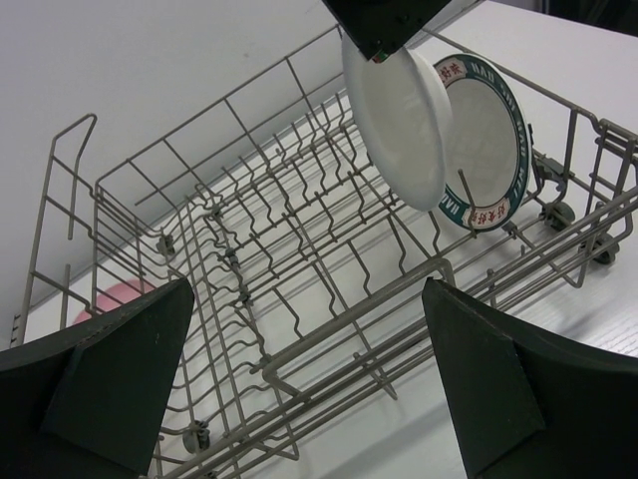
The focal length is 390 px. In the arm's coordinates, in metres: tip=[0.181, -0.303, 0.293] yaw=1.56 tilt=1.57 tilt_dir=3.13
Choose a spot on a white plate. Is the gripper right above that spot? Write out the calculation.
White plate: pixel (402, 112)
Where the gripper would land: (423, 450)
Gap right in the image ≈ 0.053 m (as if seen from straight overhead; perspective puts the point's pixel left of the landing spot)
Gap up in the image ≈ 0.245 m
Image right, in the arm's axes = (cos(yaw), sin(yaw)) = (cos(1.56), sin(1.56)) = (0.011, 1.000)
Image up, in the arm's axes = (-sin(yaw), cos(yaw)) = (-1.000, 0.011)
Move = gap right × image right + gap up × image up = 0.053 × (0.011, 1.000) + 0.245 × (-1.000, 0.011) = (-0.244, 0.056) m
New position = tip + move = (0.181, -0.303) + (-0.244, 0.056) = (-0.063, -0.247) m
Distance to move = √((-0.244)² + 0.056²) = 0.250 m
Lined up (within 0.02 m)? 0.250 ≥ 0.02, so no
